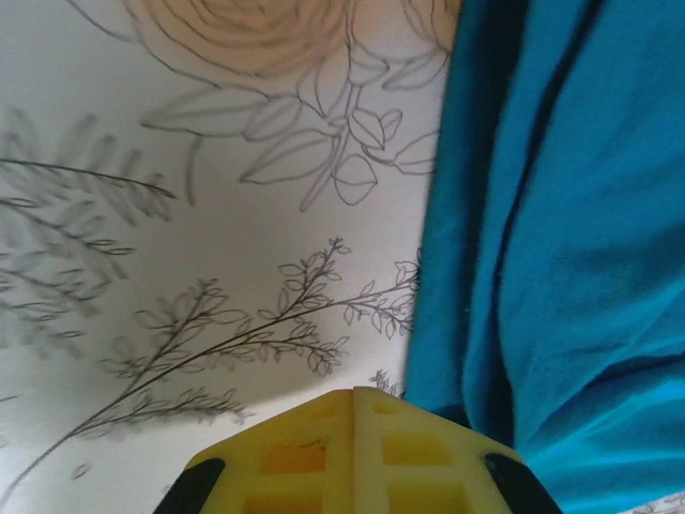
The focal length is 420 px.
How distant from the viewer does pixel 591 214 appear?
9.9cm

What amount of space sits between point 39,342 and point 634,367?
164mm

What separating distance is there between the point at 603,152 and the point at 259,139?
7.5 centimetres

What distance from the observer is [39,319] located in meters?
0.070

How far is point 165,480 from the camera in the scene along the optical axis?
0.313ft

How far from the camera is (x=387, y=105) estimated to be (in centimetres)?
7.7

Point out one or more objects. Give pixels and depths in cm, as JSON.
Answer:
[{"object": "t-shirt", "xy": [557, 236], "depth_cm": 9.8}]

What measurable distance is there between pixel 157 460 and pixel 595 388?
129mm

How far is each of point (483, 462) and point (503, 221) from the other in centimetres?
5.1

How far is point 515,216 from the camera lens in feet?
0.303

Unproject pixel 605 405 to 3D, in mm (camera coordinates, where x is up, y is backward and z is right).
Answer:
(-47, -132, 83)

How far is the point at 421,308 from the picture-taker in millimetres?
101

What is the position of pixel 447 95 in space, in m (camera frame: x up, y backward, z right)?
(0.031, -0.080, 0.020)

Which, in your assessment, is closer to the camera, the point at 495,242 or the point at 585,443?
the point at 495,242

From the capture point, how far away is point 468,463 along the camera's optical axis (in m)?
0.061

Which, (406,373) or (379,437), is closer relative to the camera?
(379,437)

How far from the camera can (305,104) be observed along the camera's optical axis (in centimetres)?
7.2

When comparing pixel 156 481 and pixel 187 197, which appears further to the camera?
pixel 156 481
